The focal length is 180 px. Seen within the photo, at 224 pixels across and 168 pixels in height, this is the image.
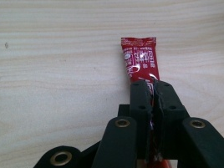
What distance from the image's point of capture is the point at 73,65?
0.464 feet

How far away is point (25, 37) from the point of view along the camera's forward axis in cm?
15.4

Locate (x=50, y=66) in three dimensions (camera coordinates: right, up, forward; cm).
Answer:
(-4.5, 1.3, 14.1)

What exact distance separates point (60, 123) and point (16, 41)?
7.9 cm

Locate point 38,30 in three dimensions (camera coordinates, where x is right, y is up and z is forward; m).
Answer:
(-0.059, 0.044, 0.158)

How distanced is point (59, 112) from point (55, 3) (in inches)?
4.20

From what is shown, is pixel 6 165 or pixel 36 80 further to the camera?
pixel 36 80

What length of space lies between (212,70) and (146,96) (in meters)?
0.085

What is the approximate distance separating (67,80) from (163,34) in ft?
0.297

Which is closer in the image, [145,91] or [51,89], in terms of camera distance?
[145,91]

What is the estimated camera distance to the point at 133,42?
0.410 feet

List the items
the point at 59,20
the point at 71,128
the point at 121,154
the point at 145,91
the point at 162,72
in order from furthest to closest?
the point at 59,20, the point at 162,72, the point at 71,128, the point at 145,91, the point at 121,154

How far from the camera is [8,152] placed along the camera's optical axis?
0.112 m

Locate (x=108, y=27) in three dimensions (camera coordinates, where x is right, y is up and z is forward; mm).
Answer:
(-3, 50, 161)

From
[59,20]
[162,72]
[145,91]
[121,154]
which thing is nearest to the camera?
[121,154]

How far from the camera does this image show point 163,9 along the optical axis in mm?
174

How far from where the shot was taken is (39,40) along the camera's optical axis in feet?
0.501

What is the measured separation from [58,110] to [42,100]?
14 millimetres

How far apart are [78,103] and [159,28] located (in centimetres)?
9.9

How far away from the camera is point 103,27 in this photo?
161 mm

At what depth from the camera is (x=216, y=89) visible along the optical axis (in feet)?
0.430

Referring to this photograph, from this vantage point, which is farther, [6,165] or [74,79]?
[74,79]

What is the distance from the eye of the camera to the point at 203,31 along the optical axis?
0.528 ft
